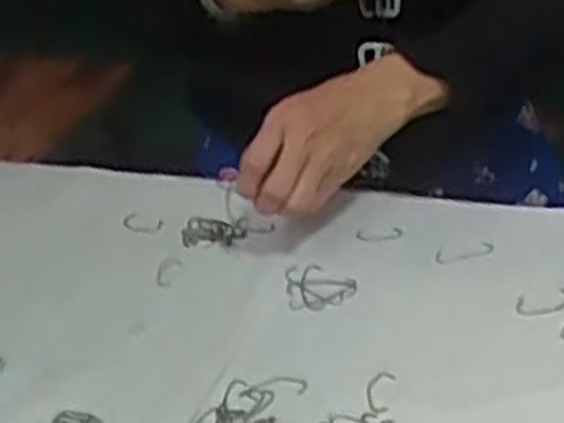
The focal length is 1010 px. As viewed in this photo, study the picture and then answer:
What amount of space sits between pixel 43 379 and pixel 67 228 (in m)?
0.160

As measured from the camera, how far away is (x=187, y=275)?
0.739 metres

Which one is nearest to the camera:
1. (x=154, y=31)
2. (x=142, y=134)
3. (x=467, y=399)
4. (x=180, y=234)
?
(x=467, y=399)

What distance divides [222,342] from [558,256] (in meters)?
0.238

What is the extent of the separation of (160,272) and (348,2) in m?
0.239

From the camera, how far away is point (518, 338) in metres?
0.641

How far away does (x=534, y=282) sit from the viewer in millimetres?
667

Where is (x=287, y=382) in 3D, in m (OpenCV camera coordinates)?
(0.003, 0.107, 0.630)

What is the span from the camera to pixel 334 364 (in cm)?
63.8

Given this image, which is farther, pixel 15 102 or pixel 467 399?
pixel 15 102

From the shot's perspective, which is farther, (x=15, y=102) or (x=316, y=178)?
(x=15, y=102)

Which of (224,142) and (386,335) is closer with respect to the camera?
(386,335)

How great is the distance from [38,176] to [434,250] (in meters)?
0.360

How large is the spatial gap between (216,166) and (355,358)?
16.19 inches

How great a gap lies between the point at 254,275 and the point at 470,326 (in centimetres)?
16.5

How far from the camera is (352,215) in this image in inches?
30.15

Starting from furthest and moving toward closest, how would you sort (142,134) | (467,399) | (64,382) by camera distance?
(142,134)
(64,382)
(467,399)

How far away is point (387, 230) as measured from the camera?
74.7 cm

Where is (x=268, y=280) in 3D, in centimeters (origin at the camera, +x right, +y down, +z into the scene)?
(-0.9, 5.0, 72.1)

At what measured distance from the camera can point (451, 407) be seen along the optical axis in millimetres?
587

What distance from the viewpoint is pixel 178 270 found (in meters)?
0.746

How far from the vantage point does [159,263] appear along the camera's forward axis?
754 millimetres

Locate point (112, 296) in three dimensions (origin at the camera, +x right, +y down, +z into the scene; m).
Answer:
(-0.122, 0.062, 0.734)
